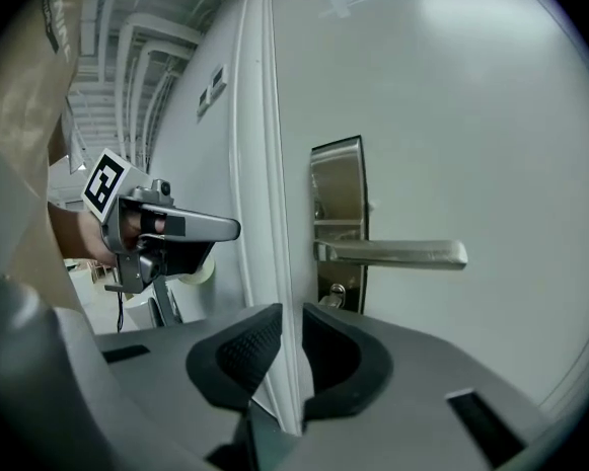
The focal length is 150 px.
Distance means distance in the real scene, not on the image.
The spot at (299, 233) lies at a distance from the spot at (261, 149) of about 16.7 cm.
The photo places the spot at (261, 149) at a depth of 24.8 cm.
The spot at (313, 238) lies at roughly 22.5 cm from the camera.
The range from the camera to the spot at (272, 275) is 28.2 cm.
